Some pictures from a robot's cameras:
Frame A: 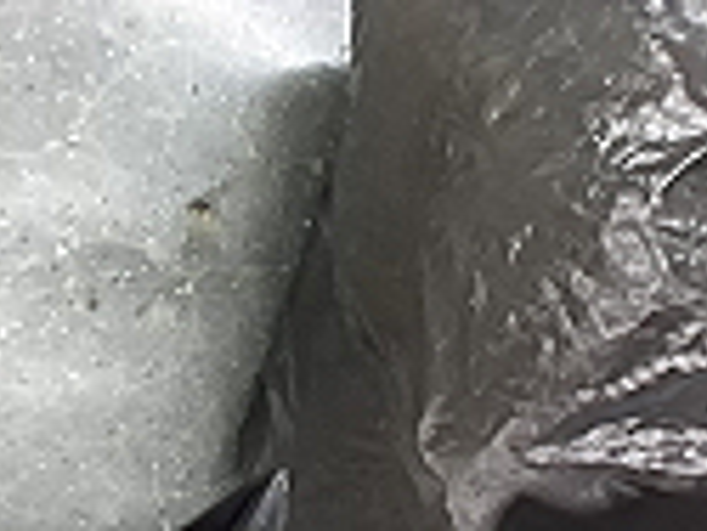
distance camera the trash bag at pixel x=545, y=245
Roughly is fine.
The camera is 16 cm from the trash bag at pixel x=545, y=245.
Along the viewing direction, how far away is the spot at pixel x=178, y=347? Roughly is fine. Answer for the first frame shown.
Estimated at 30 cm.
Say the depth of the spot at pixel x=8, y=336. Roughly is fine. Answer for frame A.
The depth is 27 cm.
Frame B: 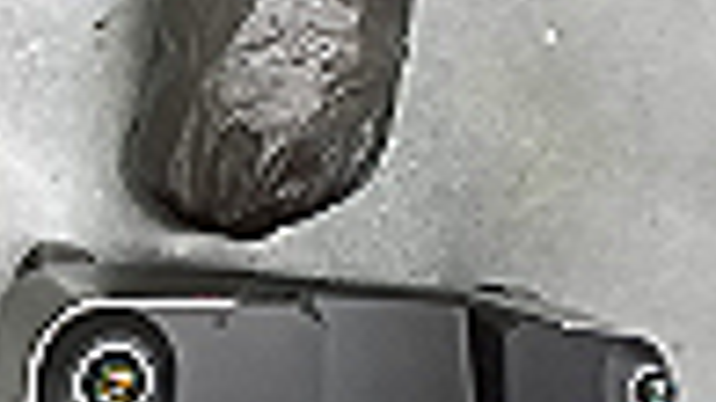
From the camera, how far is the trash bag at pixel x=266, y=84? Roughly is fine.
Close to 61 cm.
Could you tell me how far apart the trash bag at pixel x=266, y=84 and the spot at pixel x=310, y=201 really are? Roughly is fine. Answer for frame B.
Estimated: 13 cm.
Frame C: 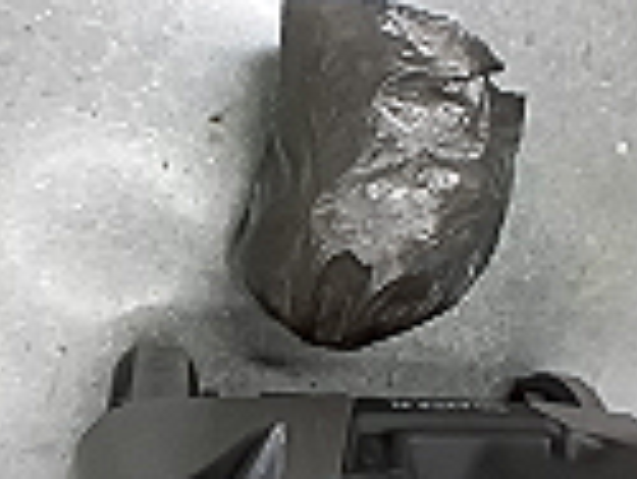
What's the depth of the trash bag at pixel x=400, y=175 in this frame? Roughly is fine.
Looks like 41 cm.
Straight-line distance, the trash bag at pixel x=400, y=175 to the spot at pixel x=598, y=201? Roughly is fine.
approx 58 cm
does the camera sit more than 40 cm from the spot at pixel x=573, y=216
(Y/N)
Y
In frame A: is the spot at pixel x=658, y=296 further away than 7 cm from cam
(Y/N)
Y
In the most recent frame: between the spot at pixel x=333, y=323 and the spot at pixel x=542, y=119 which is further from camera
My answer is the spot at pixel x=542, y=119.
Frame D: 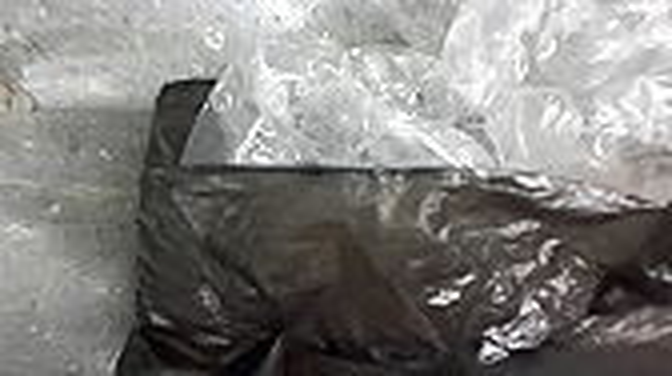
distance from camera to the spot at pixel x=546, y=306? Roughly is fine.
Roughly 11 cm.
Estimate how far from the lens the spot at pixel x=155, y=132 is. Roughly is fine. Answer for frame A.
Looks like 29 cm.
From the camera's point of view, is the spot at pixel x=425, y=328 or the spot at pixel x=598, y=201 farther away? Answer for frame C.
The more distant is the spot at pixel x=598, y=201.
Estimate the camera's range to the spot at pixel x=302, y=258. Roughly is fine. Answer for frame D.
Approximately 11 cm.
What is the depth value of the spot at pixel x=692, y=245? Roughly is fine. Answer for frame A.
Looks like 16 cm.
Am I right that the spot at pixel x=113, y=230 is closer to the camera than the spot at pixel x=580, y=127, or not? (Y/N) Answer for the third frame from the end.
Y
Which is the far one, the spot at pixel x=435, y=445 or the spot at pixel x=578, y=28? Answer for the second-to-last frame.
The spot at pixel x=578, y=28.
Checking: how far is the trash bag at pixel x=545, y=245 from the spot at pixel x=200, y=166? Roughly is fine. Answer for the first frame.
approx 21 cm
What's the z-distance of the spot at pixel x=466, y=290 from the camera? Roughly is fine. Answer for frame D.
Approximately 11 cm.
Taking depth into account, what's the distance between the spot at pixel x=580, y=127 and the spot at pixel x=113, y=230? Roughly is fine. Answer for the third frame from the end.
The distance is about 77 cm.
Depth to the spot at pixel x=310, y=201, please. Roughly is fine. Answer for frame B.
Roughly 68 cm.
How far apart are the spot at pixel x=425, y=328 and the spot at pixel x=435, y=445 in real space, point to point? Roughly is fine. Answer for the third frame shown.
Estimated: 27 cm.
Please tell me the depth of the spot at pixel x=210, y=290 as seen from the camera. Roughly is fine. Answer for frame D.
The camera is 11 cm from the spot at pixel x=210, y=290.
